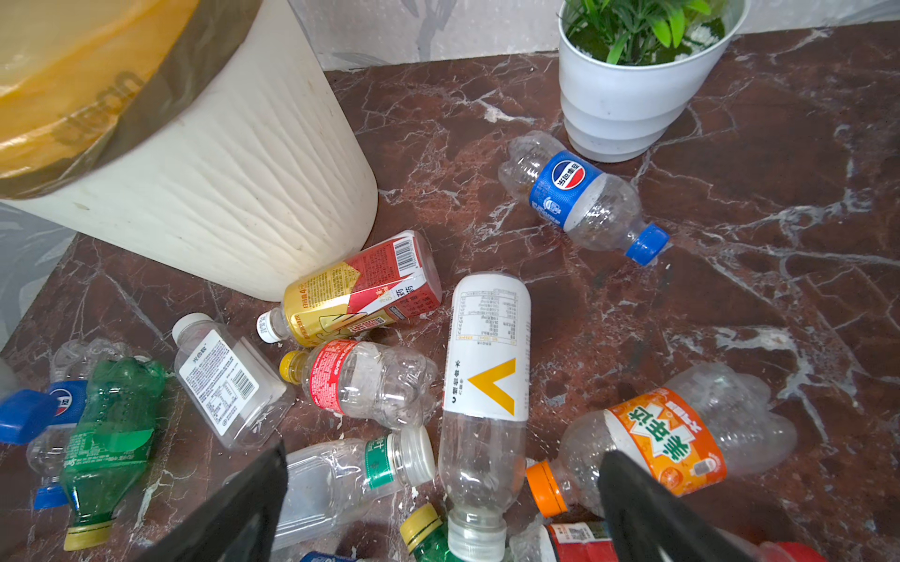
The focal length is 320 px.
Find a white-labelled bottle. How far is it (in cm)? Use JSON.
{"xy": [485, 377], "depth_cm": 22.5}
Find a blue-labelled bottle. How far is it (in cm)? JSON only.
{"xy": [588, 202], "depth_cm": 26.6}
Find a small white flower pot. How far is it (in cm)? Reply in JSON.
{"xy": [623, 104], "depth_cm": 25.6}
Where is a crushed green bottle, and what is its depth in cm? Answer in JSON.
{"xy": [108, 451], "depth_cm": 30.4}
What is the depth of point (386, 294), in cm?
27.6
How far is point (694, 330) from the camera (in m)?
0.262
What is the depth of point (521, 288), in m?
0.252
